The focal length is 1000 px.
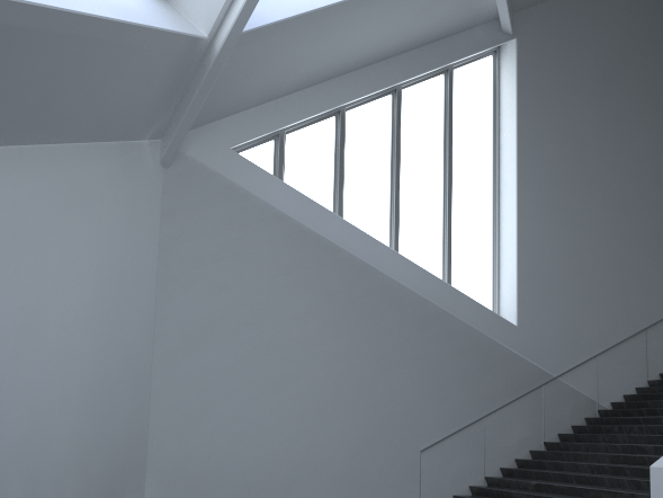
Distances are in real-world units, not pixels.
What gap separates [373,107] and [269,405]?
6.22 metres

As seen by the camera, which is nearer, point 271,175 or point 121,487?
point 121,487

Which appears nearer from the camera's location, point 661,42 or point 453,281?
point 453,281

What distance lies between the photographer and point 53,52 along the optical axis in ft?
35.9

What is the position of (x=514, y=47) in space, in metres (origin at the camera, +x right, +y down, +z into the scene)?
(3.70, -4.07, 20.62)

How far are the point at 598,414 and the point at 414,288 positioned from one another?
5.13 m

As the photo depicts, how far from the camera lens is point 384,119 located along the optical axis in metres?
19.2

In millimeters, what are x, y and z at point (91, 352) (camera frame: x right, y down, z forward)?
(-3239, 1391, 13290)

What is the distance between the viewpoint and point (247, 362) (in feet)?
52.8

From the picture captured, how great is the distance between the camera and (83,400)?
42.8 ft

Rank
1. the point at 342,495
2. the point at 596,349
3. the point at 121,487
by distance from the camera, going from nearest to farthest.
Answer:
the point at 121,487
the point at 342,495
the point at 596,349

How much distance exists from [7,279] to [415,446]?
29.1 ft

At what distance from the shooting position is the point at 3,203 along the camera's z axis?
37.1ft

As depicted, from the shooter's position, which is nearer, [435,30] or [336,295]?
[336,295]

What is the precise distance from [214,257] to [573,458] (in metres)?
7.33

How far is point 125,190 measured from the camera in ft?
47.3

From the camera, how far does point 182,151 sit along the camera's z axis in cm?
1600

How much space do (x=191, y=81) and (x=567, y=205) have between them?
923 centimetres

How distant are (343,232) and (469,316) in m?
3.14

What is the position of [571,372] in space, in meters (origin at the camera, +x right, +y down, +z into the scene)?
(4.76, 2.46, 20.16)

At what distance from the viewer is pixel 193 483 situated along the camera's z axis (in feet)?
50.1

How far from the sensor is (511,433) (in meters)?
19.1

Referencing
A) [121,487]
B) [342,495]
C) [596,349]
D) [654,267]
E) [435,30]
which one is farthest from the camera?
[654,267]
